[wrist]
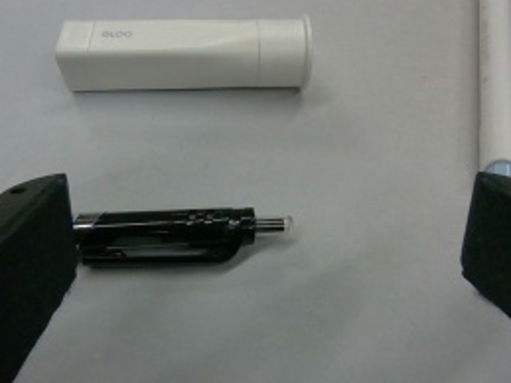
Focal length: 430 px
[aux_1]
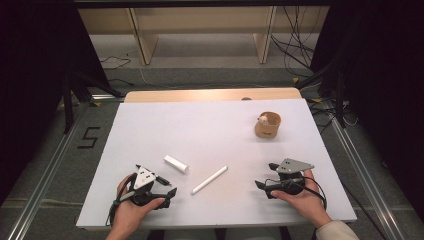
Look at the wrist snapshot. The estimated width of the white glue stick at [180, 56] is 2.4 centimeters.
